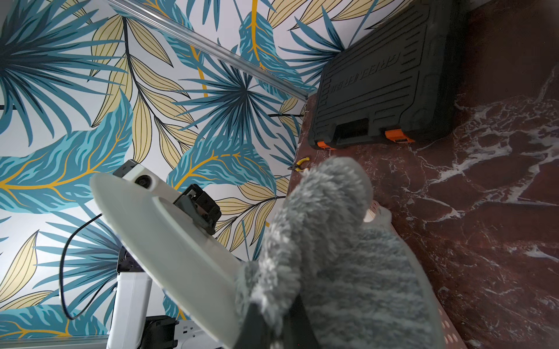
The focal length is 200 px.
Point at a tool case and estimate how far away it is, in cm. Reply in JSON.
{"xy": [387, 92], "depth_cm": 41.4}
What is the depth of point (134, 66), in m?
0.653
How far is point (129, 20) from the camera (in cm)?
64.3
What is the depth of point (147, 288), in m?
0.379
